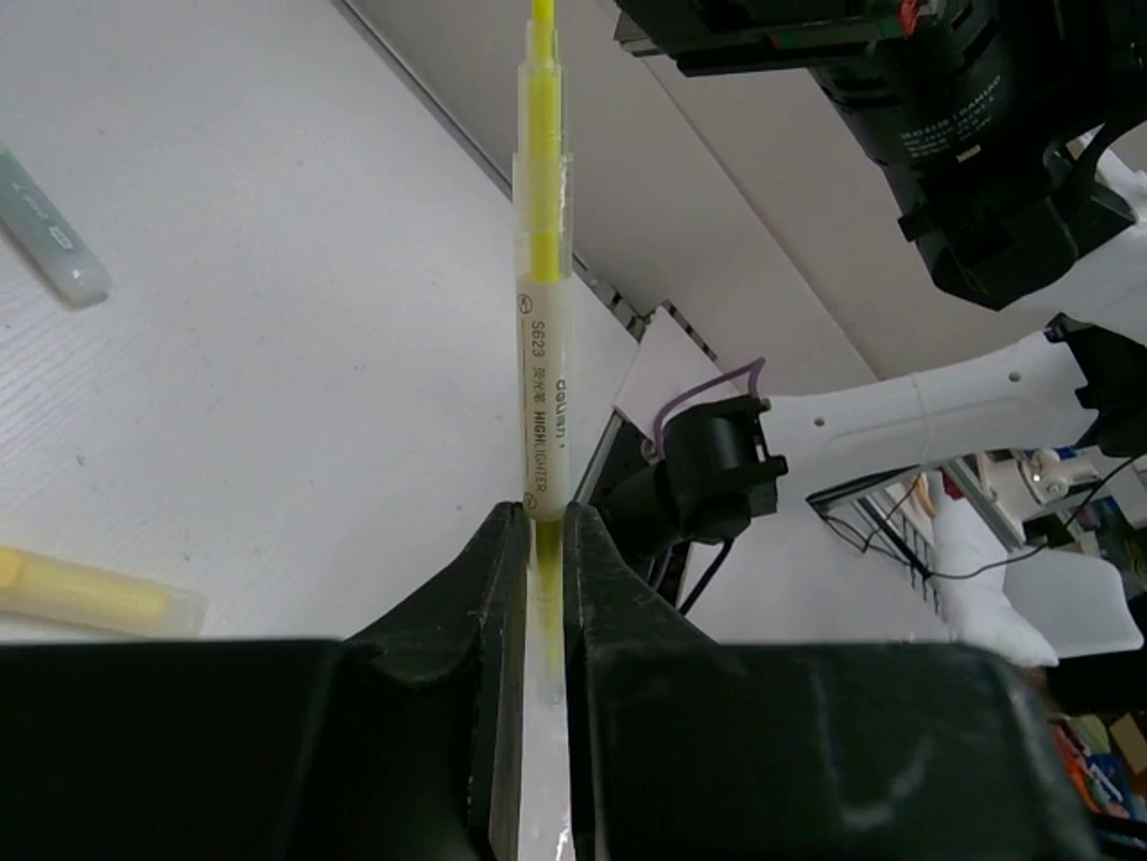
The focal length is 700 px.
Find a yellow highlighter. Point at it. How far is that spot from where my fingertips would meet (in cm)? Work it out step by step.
Where the fingertips would meet: at (550, 517), depth ≈ 14.9 cm
Yellow highlighter: at (42, 587), depth ≈ 28.1 cm
Forward = object depth − fingertip depth = 28.1 − 14.9 = 13.2 cm
Right of the fingertips ≈ -21.2 cm
Down from the fingertips ≈ 4.3 cm
Straight-line distance = √(forward² + right² + down²) = √(13.2² + (-21.2)² + 4.3²) = 25.3 cm
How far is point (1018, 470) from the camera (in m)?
1.331
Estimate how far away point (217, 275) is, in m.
0.407
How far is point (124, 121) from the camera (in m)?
0.406
